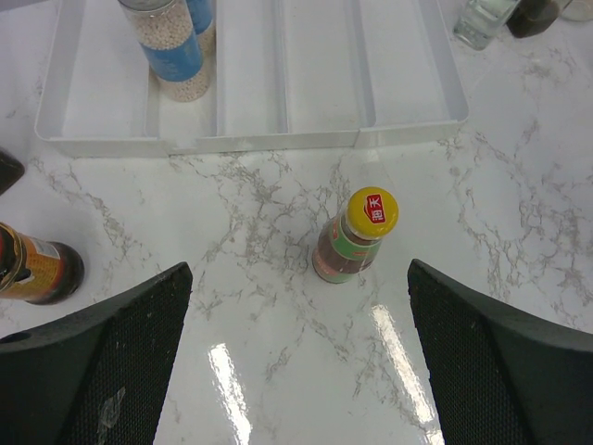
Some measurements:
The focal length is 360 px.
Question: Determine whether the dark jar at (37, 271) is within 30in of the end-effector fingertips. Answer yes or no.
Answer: Yes.

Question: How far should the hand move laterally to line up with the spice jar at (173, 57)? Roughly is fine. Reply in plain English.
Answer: Estimate: 5in to the left.

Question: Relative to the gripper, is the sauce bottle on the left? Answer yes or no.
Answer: No.

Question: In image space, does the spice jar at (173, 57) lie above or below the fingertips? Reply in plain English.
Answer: The spice jar at (173, 57) appears above the fingertips in the frame.

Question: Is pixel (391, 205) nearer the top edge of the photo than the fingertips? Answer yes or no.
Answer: Yes.

